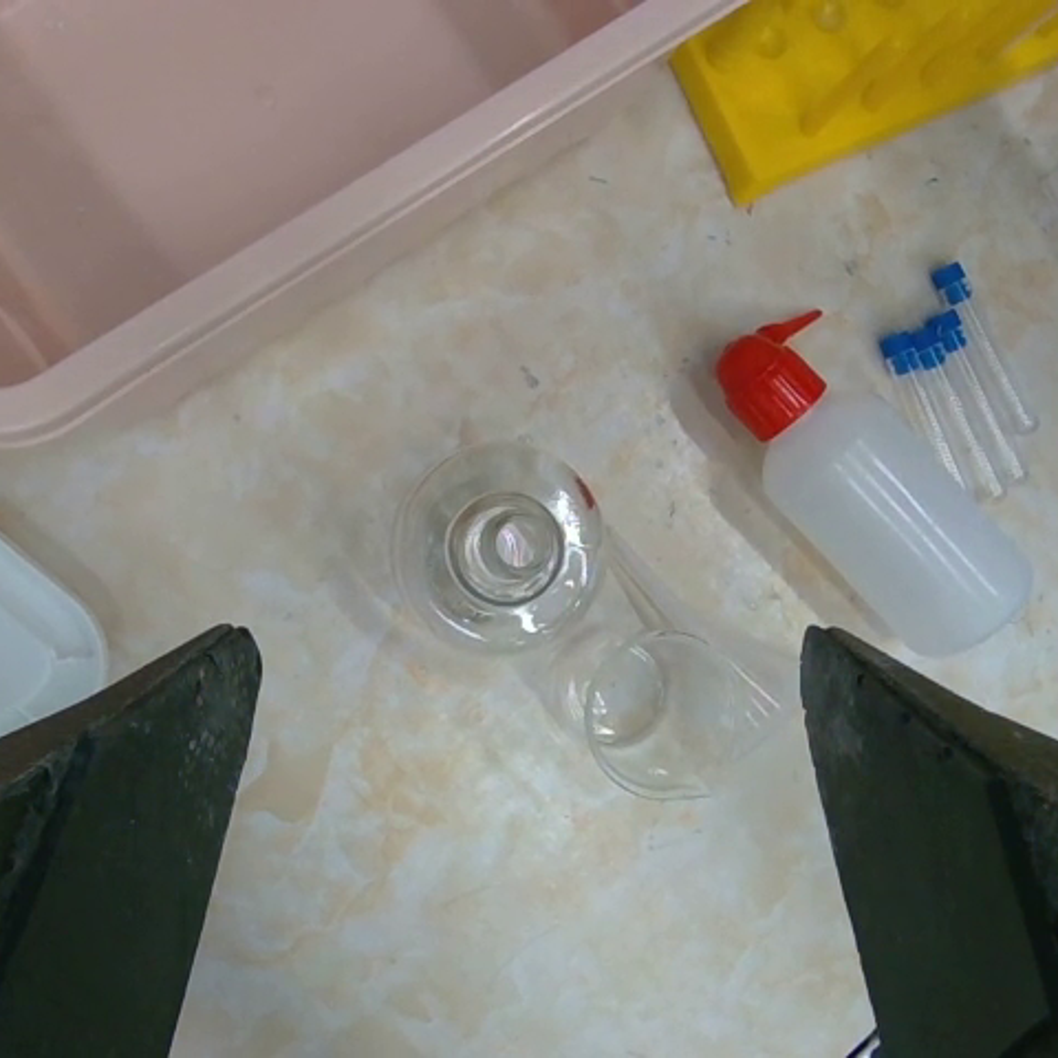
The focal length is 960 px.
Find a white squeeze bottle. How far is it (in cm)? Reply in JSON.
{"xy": [856, 483], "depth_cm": 36.4}
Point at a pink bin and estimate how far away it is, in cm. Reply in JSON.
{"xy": [71, 188], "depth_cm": 36.6}
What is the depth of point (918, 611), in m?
0.376
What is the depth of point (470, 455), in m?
0.362
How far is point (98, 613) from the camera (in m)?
0.363
